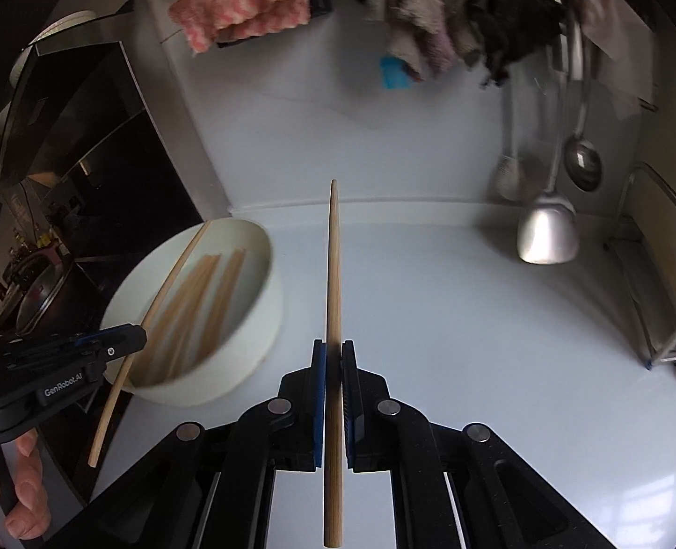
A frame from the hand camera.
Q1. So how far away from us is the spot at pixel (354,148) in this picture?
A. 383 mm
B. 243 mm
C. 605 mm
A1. A

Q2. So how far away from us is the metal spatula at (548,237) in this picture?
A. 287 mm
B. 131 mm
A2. A

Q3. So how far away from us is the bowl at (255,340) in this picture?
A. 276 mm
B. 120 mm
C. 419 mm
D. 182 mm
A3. A

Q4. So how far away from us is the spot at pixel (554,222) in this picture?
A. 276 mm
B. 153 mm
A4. A

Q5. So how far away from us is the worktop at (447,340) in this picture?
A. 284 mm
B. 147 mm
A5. A

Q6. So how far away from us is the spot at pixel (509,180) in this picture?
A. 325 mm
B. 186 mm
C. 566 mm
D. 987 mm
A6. A

